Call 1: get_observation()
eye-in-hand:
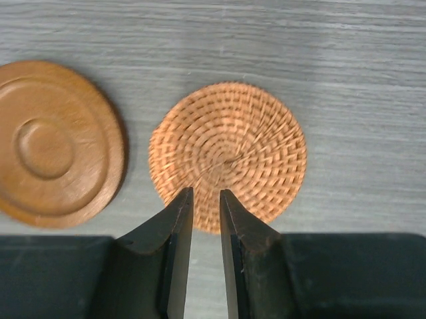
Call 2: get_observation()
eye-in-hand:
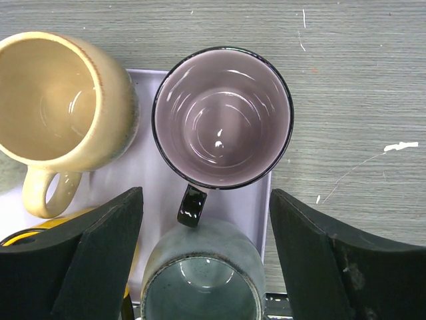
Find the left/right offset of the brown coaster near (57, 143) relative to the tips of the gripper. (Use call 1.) Left 0.096 meters
